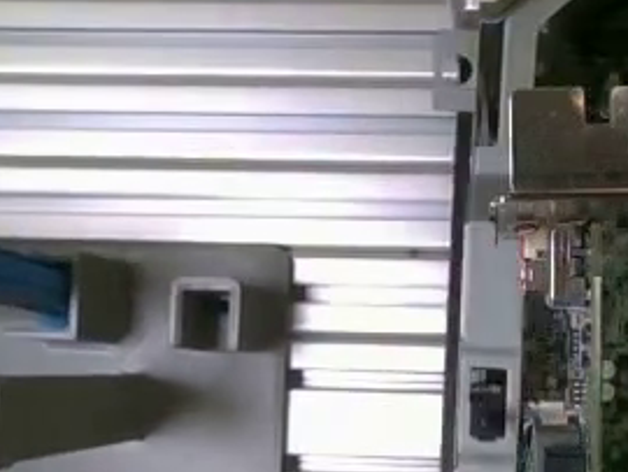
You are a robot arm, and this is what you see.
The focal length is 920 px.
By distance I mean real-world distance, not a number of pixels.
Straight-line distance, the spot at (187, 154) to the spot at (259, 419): 127 mm.
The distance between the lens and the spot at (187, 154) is 446 mm.
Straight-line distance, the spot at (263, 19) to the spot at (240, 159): 66 mm.
